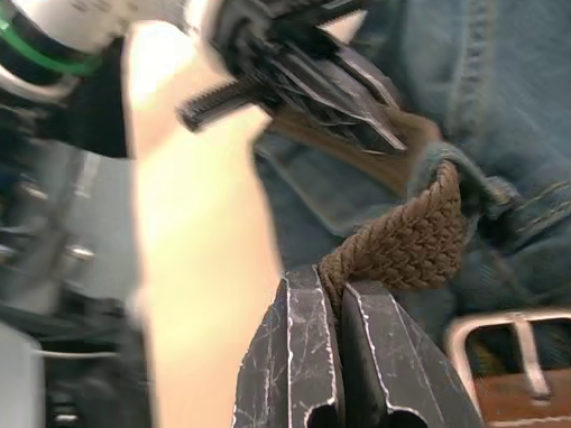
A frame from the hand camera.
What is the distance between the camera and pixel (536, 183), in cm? 14.3 cm or so.
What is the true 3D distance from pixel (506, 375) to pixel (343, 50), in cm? That's roughly 15.0 cm.
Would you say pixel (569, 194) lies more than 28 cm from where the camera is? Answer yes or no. no
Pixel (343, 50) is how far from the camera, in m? It's 0.202 m away.
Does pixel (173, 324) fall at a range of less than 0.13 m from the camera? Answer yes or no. no
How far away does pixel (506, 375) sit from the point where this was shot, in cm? Maybe 11.6 cm.
